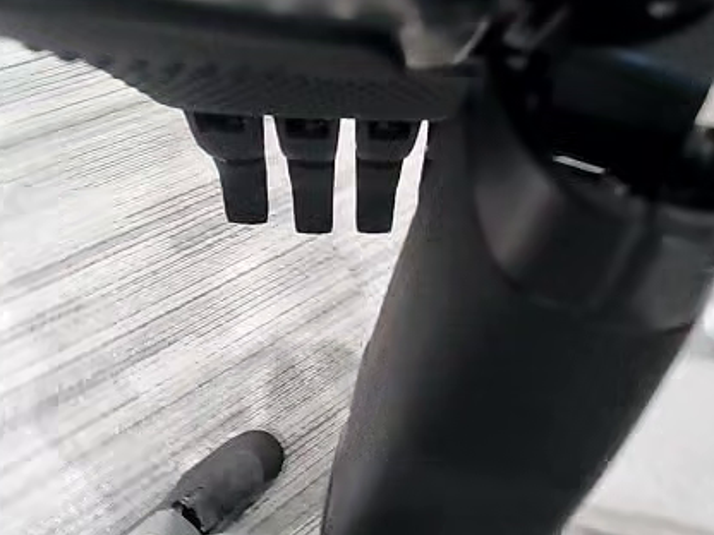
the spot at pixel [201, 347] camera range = 61 centimeters
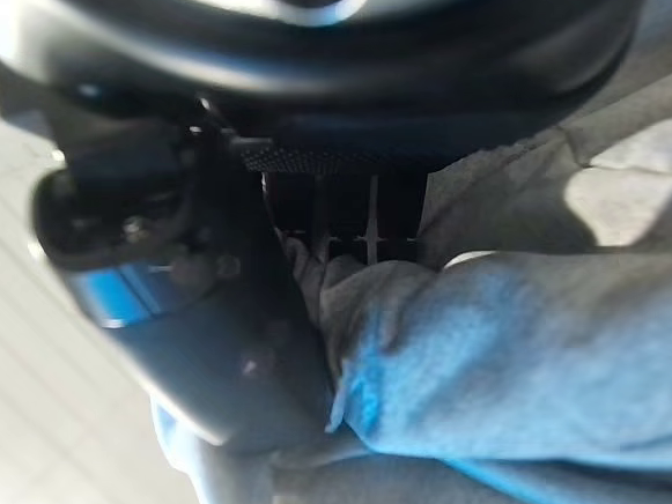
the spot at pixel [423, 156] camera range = 8 centimeters
